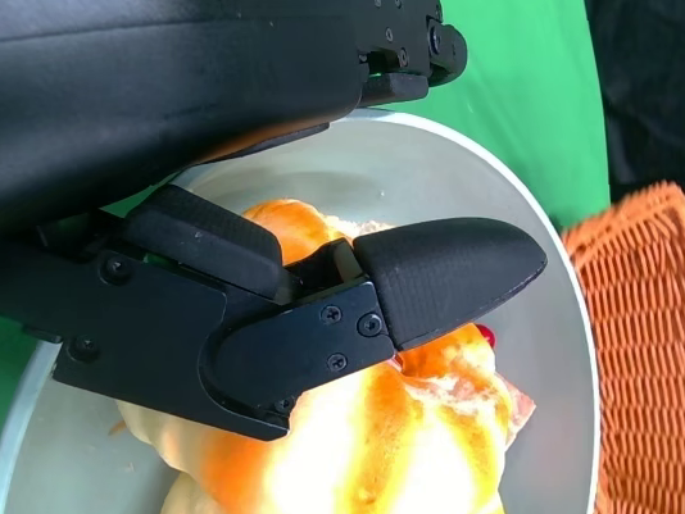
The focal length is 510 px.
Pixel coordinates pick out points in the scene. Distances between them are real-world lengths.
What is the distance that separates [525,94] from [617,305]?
0.169 m

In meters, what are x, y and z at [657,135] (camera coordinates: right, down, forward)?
(0.472, -0.183, 0.717)

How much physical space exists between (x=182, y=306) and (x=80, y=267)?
0.015 meters

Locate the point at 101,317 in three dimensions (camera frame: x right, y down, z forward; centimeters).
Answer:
(-3.4, 0.9, 7.4)

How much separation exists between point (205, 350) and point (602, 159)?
0.439m

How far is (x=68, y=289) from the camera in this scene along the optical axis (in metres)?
0.071

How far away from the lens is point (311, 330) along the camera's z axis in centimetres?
8.0

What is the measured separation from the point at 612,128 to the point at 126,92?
85.8 cm

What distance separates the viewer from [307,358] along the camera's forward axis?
0.082 metres

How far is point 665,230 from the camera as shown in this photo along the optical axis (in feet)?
1.056

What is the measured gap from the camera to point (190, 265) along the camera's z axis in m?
0.079

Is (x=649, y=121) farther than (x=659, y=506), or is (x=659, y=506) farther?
(x=649, y=121)

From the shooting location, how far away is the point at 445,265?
0.079m

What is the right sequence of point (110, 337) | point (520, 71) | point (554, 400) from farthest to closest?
point (520, 71), point (554, 400), point (110, 337)

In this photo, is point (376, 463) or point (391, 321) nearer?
point (391, 321)

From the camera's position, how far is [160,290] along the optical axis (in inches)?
2.99

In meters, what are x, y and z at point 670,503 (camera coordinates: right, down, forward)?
(0.242, 0.183, 0.357)

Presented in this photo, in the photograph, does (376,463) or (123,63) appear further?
(376,463)

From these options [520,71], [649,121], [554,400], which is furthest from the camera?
[649,121]

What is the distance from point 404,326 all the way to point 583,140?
15.40 inches

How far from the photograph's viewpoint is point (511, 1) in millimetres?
343

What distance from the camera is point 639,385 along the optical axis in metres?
0.362

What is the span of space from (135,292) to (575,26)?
0.438m
